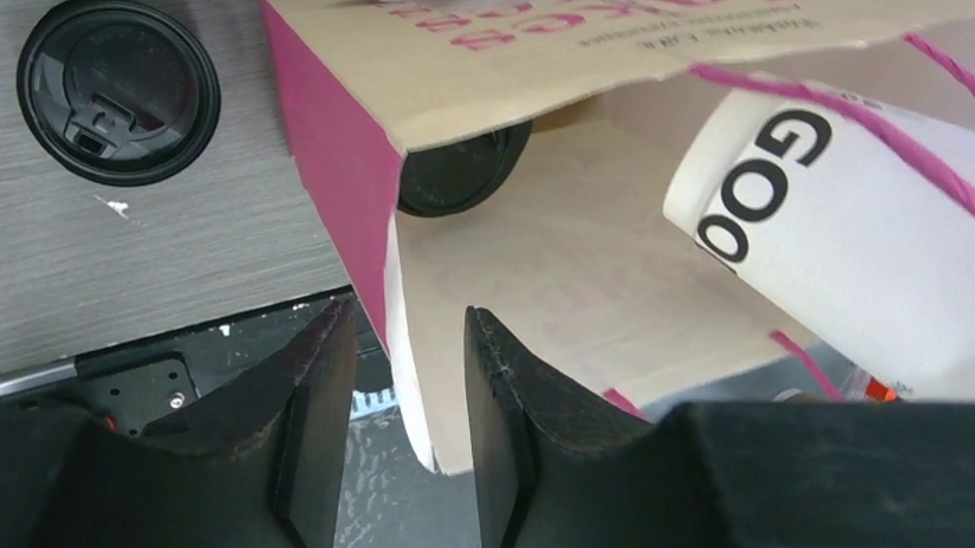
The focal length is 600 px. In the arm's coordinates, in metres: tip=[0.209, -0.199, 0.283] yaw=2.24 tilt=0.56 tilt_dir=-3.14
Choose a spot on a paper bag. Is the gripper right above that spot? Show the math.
Paper bag: pixel (440, 49)
Spot straight below the gripper: (259, 98)
Offset right in the picture ≈ 0.034 m
Offset up in the picture ≈ 0.054 m
Picture right, in the arm's axes = (cos(yaw), sin(yaw)) = (cos(2.24), sin(2.24)) = (-0.620, 0.784)
Picture up, in the arm's axes = (-sin(yaw), cos(yaw)) = (-0.784, -0.620)
Move = offset right × picture right + offset up × picture up = 0.034 × (-0.620, 0.784) + 0.054 × (-0.784, -0.620) = (-0.063, -0.007) m
Goal = tip + move = (0.209, -0.199) + (-0.063, -0.007) = (0.146, -0.206) m
Distance to move = √((-0.063)² + (-0.007)²) = 0.063 m
Lined up (within 0.02 m)? 0.063 ≥ 0.02, so no
